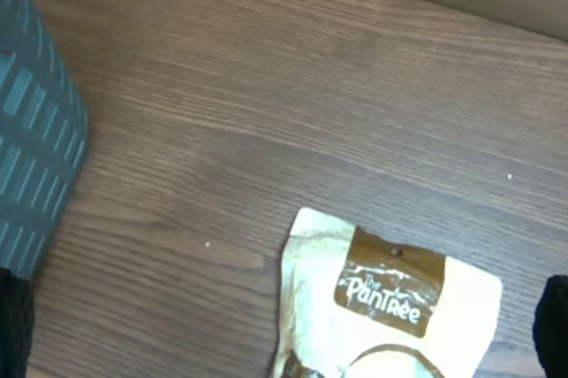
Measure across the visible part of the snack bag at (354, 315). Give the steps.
Actual size: about 14.9 cm
Opposite edges: (280, 305), (493, 335)
Apparent size = sqrt((493 - 280)^2 + (335 - 305)^2) = 215 px
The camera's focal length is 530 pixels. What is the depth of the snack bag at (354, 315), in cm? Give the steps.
Distance from the camera = focal length * actual size / apparent size = 530 * 14.9 / 215 = 36.7 cm
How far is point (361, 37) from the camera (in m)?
0.455
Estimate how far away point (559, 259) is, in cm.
39.0
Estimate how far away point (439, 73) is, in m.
0.443
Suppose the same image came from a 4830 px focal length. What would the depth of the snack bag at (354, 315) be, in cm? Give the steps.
Distance from the camera = focal length * actual size / apparent size = 4830 * 14.9 / 215 = 334.7 cm
